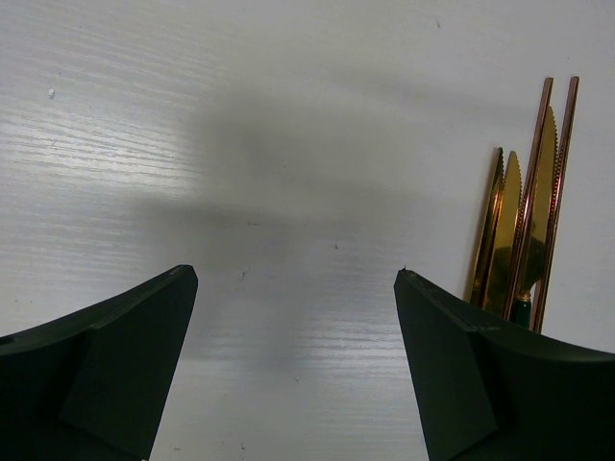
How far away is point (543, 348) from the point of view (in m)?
0.071

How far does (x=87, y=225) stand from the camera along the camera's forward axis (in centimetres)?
17.1

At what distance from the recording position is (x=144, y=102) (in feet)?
0.548

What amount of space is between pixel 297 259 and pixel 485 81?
0.464 ft

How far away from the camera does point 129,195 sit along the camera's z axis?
0.566ft

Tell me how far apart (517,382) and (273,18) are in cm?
17.4

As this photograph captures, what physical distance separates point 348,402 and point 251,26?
0.681ft

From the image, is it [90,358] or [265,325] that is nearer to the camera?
[90,358]

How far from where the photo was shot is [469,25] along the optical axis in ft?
0.644

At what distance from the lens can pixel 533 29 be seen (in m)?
0.206

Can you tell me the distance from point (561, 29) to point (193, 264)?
239mm

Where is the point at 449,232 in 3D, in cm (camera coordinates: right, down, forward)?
(8.2, -0.1, 21.7)

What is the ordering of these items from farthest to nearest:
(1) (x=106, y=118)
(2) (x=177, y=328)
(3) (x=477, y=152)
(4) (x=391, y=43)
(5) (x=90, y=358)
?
(3) (x=477, y=152) → (4) (x=391, y=43) → (1) (x=106, y=118) → (2) (x=177, y=328) → (5) (x=90, y=358)

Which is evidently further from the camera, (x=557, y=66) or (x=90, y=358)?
(x=557, y=66)

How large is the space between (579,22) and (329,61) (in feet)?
0.495

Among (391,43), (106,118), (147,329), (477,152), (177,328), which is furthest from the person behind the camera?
(477,152)

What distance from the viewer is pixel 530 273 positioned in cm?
23.5

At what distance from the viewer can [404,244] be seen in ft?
0.693

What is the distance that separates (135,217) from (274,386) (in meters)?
0.116

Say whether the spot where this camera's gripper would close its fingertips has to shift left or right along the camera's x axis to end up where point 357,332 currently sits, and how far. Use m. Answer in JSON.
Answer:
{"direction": "right", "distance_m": 0.035}

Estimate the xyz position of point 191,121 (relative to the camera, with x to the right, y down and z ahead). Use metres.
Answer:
(-0.053, -0.052, 0.173)

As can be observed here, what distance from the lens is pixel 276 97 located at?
0.180 m

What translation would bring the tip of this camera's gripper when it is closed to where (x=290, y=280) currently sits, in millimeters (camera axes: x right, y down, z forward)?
(-3, 8, 50)

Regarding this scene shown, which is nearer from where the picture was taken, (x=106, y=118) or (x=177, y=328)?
(x=177, y=328)

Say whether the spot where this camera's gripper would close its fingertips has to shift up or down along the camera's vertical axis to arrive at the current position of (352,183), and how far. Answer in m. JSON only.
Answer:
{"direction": "up", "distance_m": 0.043}

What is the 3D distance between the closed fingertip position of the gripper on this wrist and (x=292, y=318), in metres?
0.061

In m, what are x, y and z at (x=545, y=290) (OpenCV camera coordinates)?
(0.153, 0.036, 0.241)
